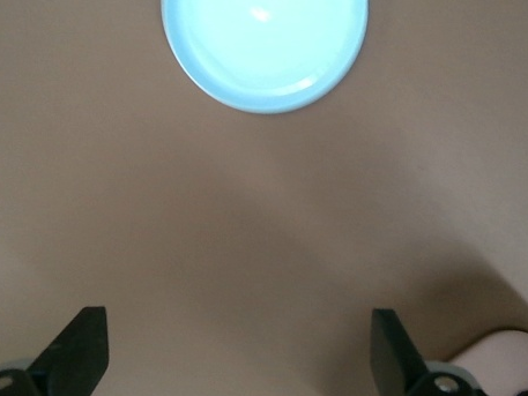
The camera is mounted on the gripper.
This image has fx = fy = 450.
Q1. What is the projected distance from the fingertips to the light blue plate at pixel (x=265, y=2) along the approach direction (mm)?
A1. Roughly 268mm

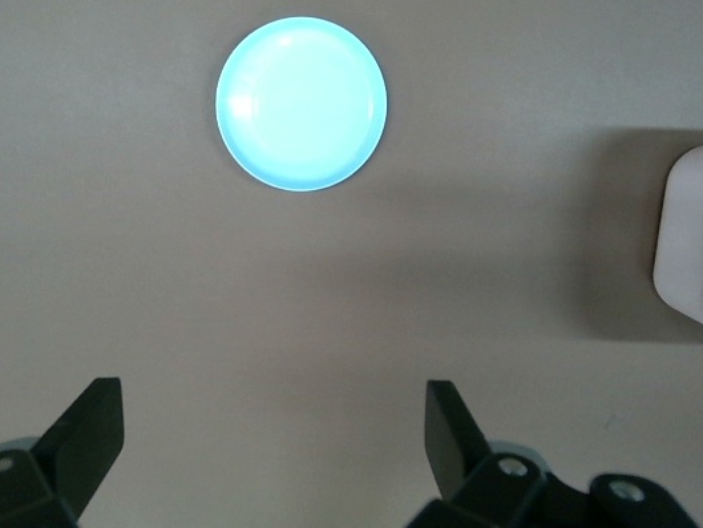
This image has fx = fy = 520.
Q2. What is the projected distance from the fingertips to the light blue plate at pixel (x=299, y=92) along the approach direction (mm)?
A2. Roughly 419mm

